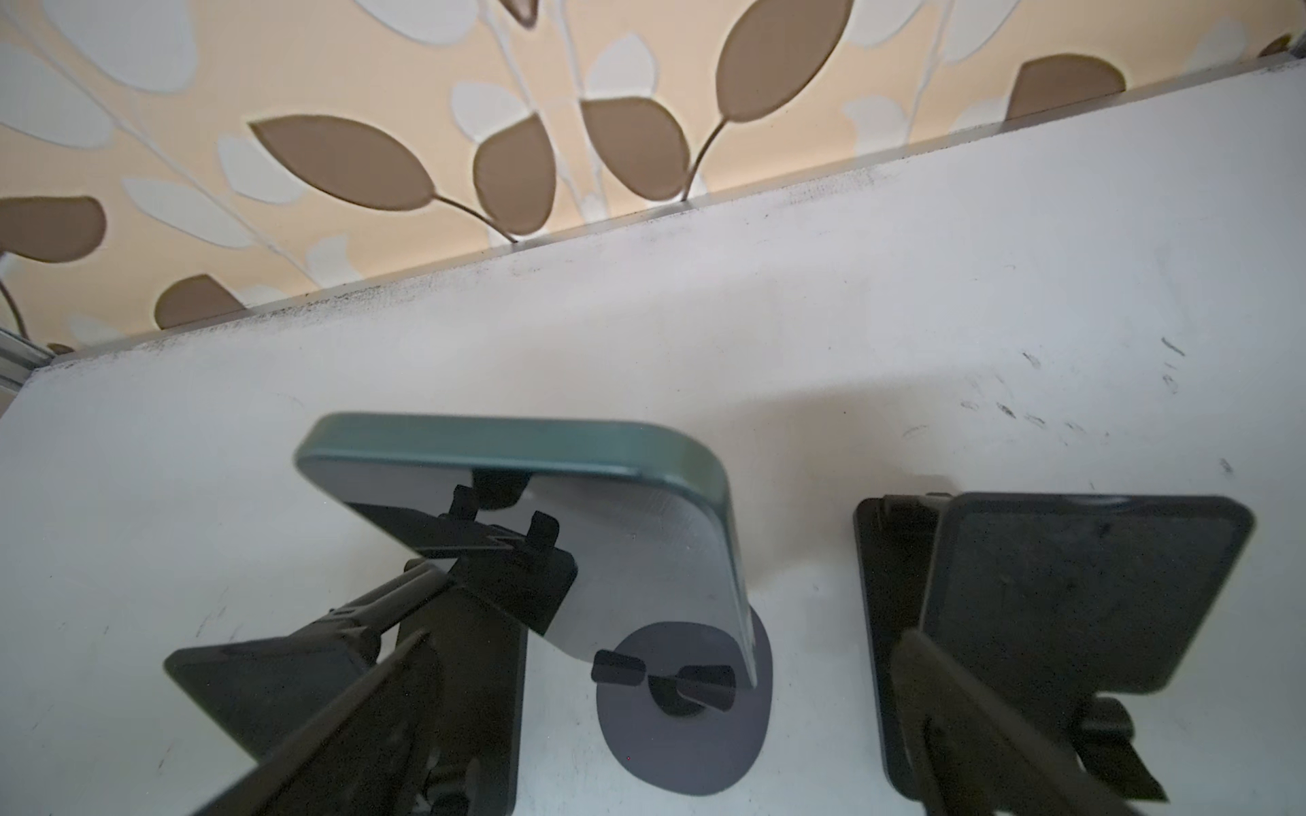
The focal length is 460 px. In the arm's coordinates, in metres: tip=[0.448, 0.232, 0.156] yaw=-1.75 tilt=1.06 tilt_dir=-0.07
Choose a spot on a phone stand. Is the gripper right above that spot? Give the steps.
Phone stand: pixel (679, 749)
Going straight down, the gripper lands at: (721, 690)
Error right in the picture ≈ -0.021 m
Error up in the picture ≈ -0.021 m
Picture right, in the arm's axes = (cos(yaw), sin(yaw)) = (cos(-1.75), sin(-1.75)) = (-0.178, -0.984)
Picture up, in the arm's axes = (-sin(yaw), cos(yaw)) = (0.984, -0.178)
Move = error right × picture right + error up × picture up = -0.021 × (-0.178, -0.984) + (-0.021) × (0.984, -0.178) = (-0.017, 0.024) m
New position = tip + move = (0.448, 0.232) + (-0.017, 0.024) = (0.431, 0.256) m
Distance to move = √((-0.017)² + 0.024²) = 0.029 m
Lined up (within 0.02 m)? 0.029 ≥ 0.02, so no
